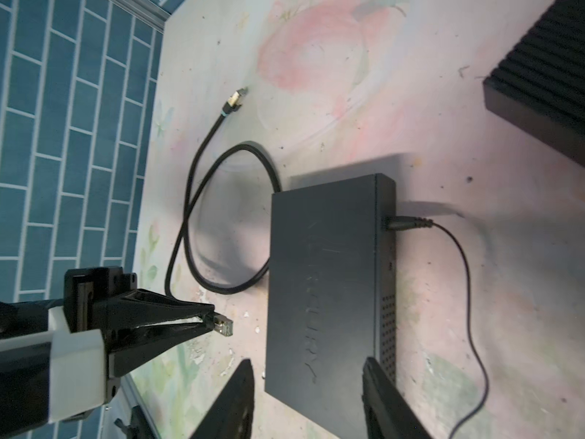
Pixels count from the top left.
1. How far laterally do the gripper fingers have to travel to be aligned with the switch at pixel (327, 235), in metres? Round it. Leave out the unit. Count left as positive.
-0.02
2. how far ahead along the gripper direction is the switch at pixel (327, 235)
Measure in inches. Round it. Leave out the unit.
4
